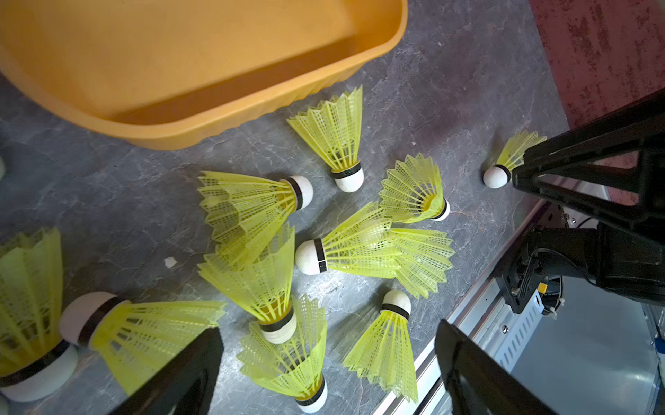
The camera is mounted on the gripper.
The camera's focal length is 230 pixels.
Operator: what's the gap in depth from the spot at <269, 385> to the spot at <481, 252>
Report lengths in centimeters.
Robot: 16.6 centimetres.
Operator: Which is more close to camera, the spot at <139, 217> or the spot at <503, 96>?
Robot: The spot at <139, 217>.
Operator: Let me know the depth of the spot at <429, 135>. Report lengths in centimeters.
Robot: 28.4 centimetres.
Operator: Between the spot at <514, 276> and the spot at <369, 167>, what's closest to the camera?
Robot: The spot at <369, 167>.
